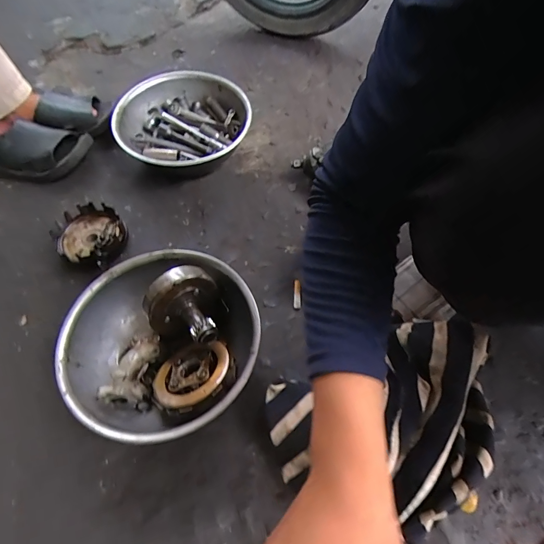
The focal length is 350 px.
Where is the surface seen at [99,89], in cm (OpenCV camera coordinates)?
(-45.4, -47.8, 93.1)

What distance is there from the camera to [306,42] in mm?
942

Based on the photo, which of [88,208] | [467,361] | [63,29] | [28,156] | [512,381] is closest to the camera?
[467,361]

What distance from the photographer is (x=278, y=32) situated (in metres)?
0.963

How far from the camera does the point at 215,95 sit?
0.758 m

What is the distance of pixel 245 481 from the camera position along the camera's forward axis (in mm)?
444

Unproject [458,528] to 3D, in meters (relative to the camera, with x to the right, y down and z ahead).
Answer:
(0.216, 0.297, 0.403)

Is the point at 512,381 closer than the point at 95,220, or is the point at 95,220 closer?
the point at 512,381

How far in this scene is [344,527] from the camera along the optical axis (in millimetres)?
200

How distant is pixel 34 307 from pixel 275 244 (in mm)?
419

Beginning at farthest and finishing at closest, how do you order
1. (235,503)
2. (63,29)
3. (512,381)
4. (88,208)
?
(63,29)
(88,208)
(512,381)
(235,503)

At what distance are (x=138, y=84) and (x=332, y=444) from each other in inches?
29.27

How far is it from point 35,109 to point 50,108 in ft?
0.116

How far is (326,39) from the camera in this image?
3.049ft

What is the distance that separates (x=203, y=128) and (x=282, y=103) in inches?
9.30

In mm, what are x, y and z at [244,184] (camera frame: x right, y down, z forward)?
(-55, -169, 688)

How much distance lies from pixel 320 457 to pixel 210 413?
21.3 cm

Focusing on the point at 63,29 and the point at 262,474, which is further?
the point at 63,29

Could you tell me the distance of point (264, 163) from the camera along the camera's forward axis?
739mm

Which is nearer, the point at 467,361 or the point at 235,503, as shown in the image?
the point at 467,361

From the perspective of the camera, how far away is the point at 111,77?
3.114 feet

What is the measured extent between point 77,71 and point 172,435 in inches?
38.10

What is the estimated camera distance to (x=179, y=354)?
19.79 inches
